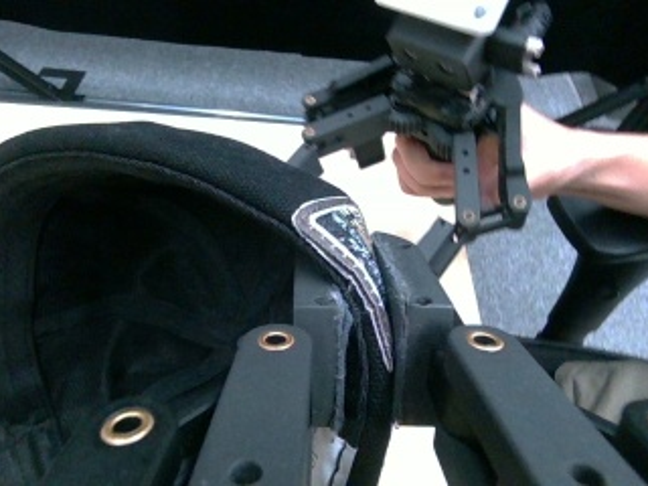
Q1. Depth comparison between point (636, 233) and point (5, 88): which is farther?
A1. point (5, 88)

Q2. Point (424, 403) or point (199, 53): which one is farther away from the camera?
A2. point (199, 53)

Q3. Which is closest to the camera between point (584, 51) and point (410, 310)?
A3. point (410, 310)

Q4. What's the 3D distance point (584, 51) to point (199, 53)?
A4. around 124.6 cm

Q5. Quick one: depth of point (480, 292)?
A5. around 110.1 cm

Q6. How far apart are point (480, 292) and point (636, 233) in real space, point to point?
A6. around 75.6 cm

